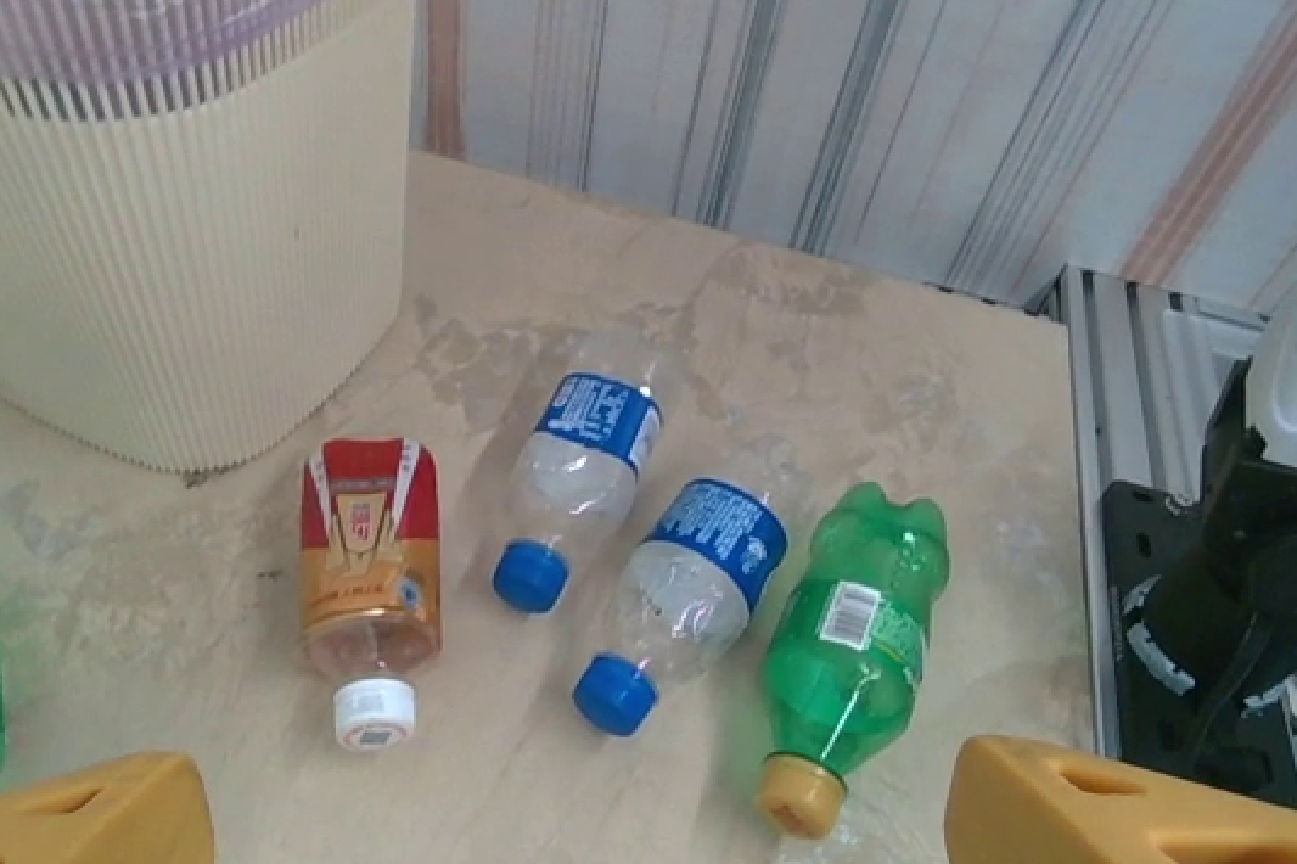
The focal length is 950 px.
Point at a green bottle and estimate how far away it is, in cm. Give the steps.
Pixel: (850, 641)
Opposite edges: (773, 640), (919, 685)
Size in pixels = √((919 − 773)² + (685 − 640)²) = 153 px
Physical size ≈ 5.9 cm
Depth = focal length × physical size / size in pixels = 950 × 5.9 / 153 = 36.6 cm
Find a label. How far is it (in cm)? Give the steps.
Pixel: (714, 519)
Opposite edges: (676, 500), (774, 568)
Size in pixels = √((774 − 676)² + (568 − 500)²) = 119 px
Physical size ≈ 5.1 cm
Depth = focal length × physical size / size in pixels = 950 × 5.1 / 119 = 40.7 cm
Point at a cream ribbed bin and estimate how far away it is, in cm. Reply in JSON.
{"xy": [159, 256], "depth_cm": 36.8}
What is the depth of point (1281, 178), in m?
0.587
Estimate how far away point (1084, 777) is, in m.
0.080
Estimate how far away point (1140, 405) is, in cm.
57.3
